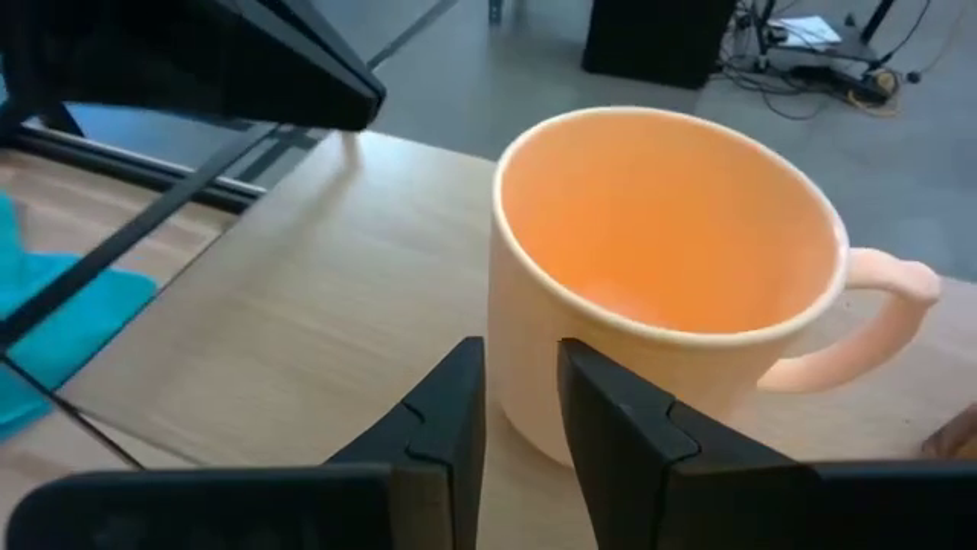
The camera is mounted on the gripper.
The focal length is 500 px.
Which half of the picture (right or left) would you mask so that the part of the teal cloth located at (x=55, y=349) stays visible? right
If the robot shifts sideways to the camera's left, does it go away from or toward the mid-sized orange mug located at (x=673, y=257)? away from
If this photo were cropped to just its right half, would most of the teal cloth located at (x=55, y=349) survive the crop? no
